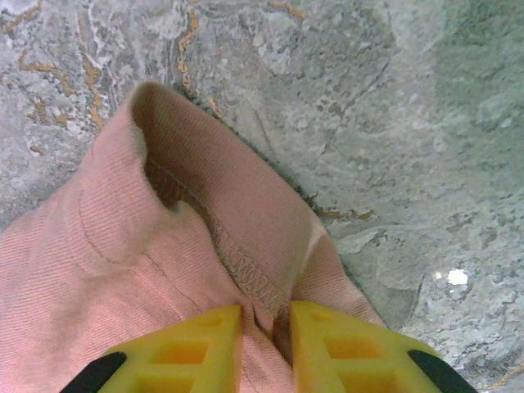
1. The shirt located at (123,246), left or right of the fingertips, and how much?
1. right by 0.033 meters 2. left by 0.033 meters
2.
